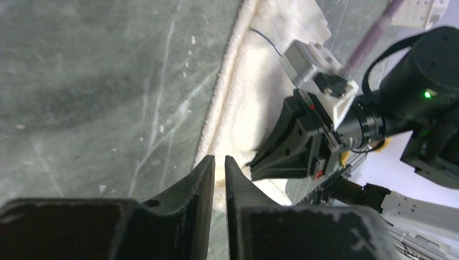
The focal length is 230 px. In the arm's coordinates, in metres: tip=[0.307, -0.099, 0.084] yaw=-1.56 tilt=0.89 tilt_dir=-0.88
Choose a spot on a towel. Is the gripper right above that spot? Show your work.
Towel: pixel (254, 86)
Spot straight below the gripper: (156, 125)
Offset right in the image: about 0.112 m
Offset up in the image: about 0.023 m
Image right, in the arm's axes = (cos(yaw), sin(yaw)) = (cos(-1.56), sin(-1.56)) = (0.011, -1.000)
Image up, in the arm's axes = (-sin(yaw), cos(yaw)) = (1.000, 0.011)
Move = offset right * image right + offset up * image up = 0.112 * (0.011, -1.000) + 0.023 * (1.000, 0.011) = (0.024, -0.112) m
Goal = tip + move = (0.307, -0.099) + (0.024, -0.112) = (0.331, -0.211) m
Distance to move = sqrt(0.024^2 + (-0.112)^2) = 0.115 m
Lined up (within 0.02 m)? 0.115 >= 0.02, so no
